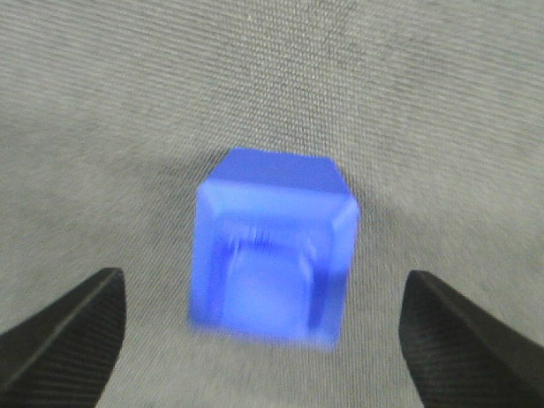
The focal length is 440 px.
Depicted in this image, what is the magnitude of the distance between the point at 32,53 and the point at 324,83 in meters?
0.127

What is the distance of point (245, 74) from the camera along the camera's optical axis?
0.185 m

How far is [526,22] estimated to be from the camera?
0.175 meters

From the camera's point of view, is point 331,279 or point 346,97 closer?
point 331,279

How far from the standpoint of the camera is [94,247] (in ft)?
0.683

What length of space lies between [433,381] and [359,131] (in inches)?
4.45

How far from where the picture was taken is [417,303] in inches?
4.40

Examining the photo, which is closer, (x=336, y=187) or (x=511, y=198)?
(x=336, y=187)

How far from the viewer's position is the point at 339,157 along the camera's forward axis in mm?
191

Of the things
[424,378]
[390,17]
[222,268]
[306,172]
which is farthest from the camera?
[390,17]

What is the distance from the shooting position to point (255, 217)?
12.2cm

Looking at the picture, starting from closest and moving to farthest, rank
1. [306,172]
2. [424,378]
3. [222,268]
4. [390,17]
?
1. [424,378]
2. [222,268]
3. [306,172]
4. [390,17]

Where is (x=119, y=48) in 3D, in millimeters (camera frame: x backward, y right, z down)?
(-186, -65, -67)

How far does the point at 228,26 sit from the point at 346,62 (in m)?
0.052

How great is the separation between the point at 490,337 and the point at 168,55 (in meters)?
0.159

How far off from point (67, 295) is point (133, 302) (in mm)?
121

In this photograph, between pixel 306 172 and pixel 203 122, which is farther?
pixel 203 122

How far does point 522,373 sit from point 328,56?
0.143 metres

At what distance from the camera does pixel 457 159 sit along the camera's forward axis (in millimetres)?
189

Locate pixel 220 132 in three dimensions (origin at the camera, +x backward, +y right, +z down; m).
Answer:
(-0.192, -0.023, -0.032)

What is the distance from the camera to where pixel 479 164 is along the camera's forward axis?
189mm

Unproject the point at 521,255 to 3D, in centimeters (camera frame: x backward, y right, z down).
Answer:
(-19.7, 11.0, 2.3)

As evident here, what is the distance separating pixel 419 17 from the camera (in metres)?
0.177
